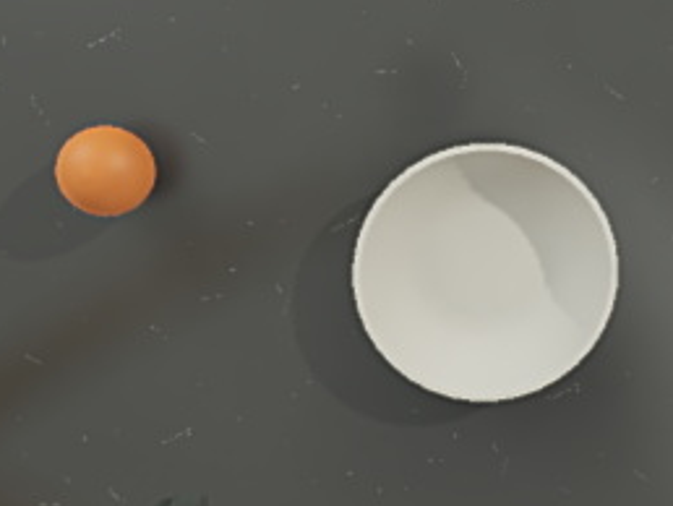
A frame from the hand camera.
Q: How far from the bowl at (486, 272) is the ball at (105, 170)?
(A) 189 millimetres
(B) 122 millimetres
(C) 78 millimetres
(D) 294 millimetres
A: (A) 189 millimetres
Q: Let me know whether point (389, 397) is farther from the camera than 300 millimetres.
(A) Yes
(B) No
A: (A) Yes
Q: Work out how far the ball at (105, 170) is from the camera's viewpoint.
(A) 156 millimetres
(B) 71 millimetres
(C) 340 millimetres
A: (C) 340 millimetres
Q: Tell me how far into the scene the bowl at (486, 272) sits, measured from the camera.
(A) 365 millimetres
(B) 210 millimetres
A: (A) 365 millimetres
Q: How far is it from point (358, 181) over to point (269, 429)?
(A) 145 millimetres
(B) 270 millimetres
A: (A) 145 millimetres
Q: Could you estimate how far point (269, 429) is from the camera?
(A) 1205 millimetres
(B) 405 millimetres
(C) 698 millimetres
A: (B) 405 millimetres
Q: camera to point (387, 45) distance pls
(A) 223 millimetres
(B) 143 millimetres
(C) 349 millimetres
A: (C) 349 millimetres
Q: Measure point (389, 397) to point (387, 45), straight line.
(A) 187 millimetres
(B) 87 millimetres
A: (A) 187 millimetres
